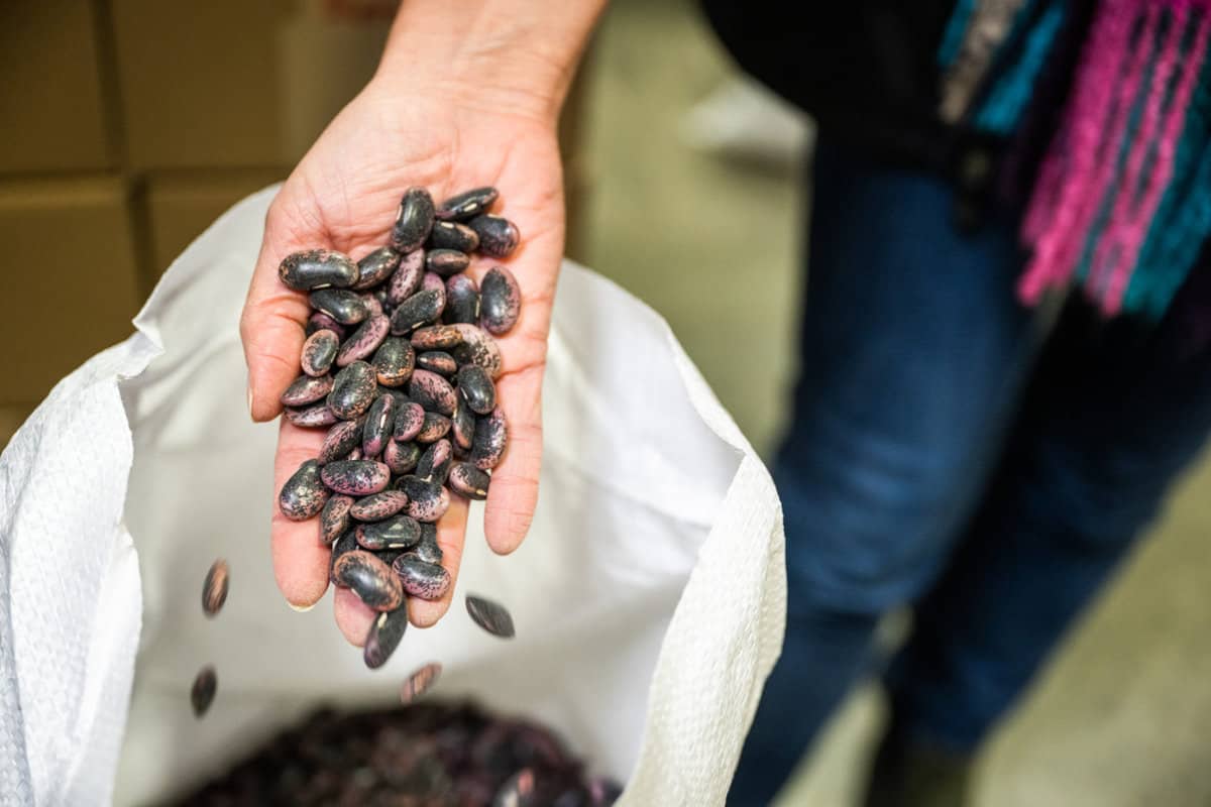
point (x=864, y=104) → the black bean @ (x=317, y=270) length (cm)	18.7
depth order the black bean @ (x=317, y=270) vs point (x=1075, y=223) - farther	point (x=1075, y=223)
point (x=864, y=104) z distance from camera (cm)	51.0
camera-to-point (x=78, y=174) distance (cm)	50.5
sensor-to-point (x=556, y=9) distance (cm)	46.9
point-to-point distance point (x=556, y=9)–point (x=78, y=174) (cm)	16.1
